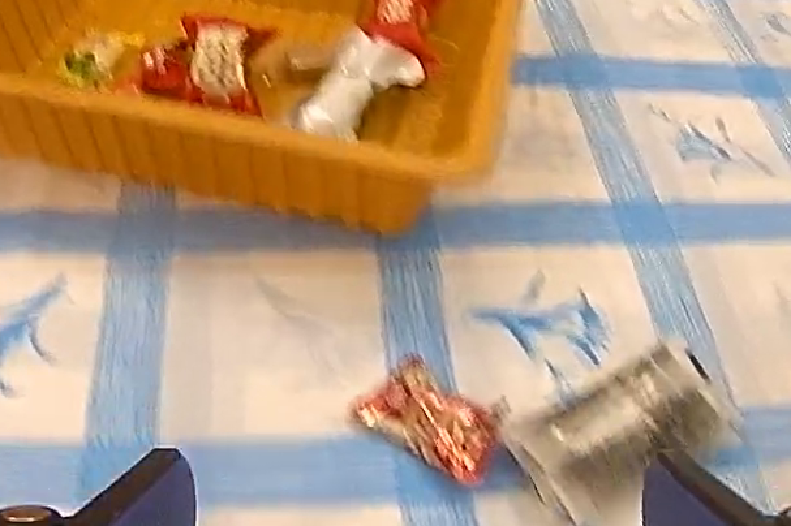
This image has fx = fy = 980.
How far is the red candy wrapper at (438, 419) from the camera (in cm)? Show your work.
True span ≈ 4.7 cm
Edges: (382, 386), (492, 451)
Span in pixels = √((492 - 382)² + (451 - 386)²) = 128 px
Distance from the camera = focal length · true span / span in pixels = 980 · 4.7 / 128 = 36.0 cm
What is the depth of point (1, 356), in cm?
35.4
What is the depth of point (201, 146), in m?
0.387
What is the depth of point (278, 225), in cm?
41.9
